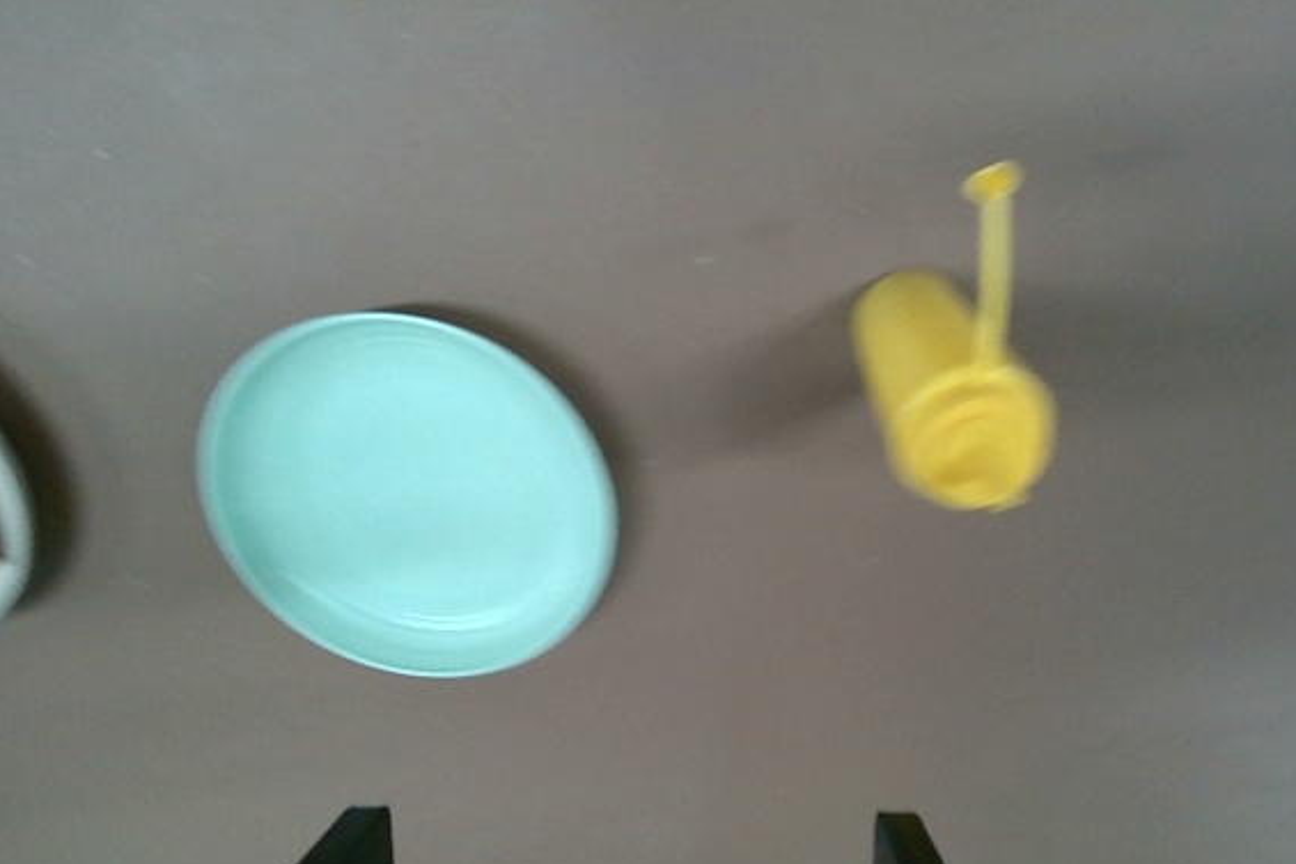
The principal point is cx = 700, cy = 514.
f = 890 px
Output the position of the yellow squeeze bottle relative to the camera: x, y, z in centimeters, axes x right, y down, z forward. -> (8.1, -2.9, 26.9)
